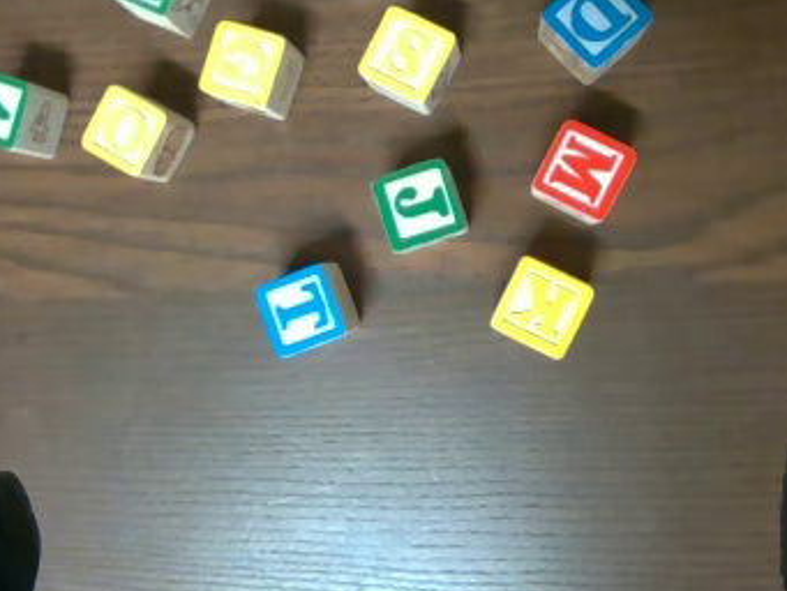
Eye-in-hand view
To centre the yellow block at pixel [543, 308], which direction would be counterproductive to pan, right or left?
left

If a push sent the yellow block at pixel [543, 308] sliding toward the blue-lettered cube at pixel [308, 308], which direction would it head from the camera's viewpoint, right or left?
left

